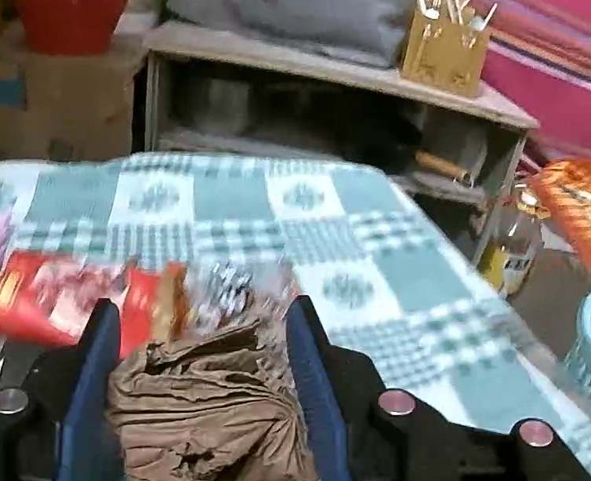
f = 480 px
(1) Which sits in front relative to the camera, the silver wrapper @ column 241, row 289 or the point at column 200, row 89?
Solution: silver wrapper @ column 241, row 289
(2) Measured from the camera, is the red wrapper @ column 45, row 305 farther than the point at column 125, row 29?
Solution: Nope
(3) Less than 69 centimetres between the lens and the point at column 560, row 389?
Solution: Yep
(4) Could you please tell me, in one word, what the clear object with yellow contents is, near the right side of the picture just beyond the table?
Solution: Bottle
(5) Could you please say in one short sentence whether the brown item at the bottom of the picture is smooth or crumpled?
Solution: The brown item is crumpled.
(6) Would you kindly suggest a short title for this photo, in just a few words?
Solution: Litter on a checked tablecloth
